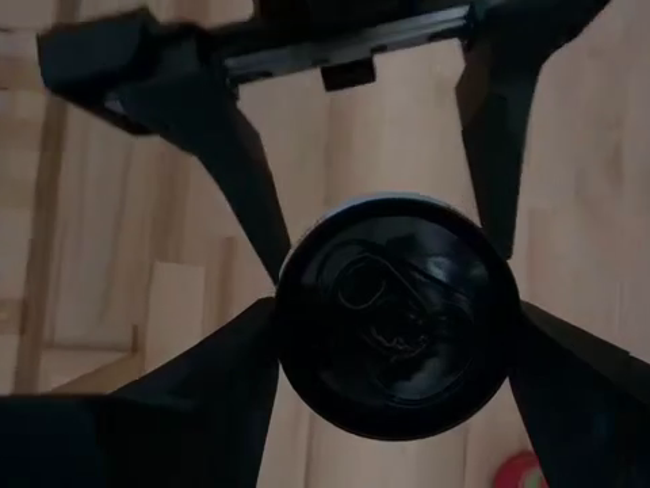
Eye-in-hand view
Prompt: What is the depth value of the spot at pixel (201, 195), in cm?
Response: Approx. 36.7 cm.

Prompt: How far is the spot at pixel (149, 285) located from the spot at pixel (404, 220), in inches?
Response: Approx. 12.4 in.

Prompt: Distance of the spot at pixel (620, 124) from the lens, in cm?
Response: Approx. 39.2 cm.

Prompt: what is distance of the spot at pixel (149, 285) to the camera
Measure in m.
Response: Approx. 0.359 m.

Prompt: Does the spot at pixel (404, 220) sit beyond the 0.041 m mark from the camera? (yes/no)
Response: Yes.

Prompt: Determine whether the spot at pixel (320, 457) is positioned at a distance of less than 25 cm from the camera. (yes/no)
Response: No.

